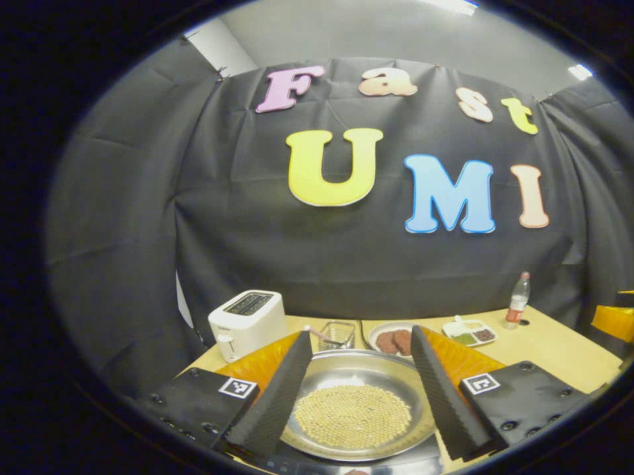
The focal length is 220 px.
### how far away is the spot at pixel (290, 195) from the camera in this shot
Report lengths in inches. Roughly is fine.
Approximately 29 inches.

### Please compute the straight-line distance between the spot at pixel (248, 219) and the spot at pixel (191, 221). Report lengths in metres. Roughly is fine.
Around 0.30 metres.

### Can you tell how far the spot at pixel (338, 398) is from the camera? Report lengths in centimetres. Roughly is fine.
29 centimetres from the camera.

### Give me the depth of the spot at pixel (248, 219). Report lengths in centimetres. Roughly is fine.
Estimated at 78 centimetres.

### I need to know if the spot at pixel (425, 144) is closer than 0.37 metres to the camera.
no

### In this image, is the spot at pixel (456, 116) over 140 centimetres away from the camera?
no

